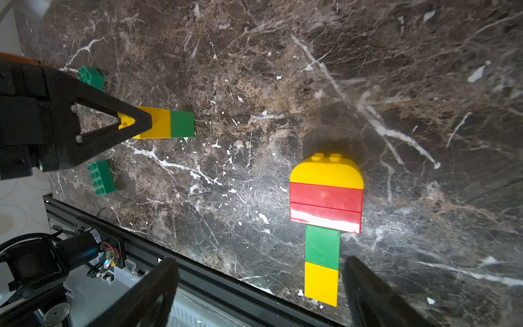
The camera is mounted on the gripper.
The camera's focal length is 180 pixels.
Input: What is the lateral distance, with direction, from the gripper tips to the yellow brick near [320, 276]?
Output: My estimate is 5.9 centimetres right.
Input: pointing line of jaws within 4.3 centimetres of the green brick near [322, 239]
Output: No.
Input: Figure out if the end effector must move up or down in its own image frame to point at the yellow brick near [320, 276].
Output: Shift down, then it points at the yellow brick near [320, 276].
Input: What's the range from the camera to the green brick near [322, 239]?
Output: That's 17.5 centimetres.
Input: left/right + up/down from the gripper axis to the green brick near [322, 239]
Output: The sideways and vertical offset from the gripper's axis to the green brick near [322, 239] is 5.8 centimetres right and 5.1 centimetres down.
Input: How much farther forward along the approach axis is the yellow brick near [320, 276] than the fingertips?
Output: About 5.4 centimetres, forward only.
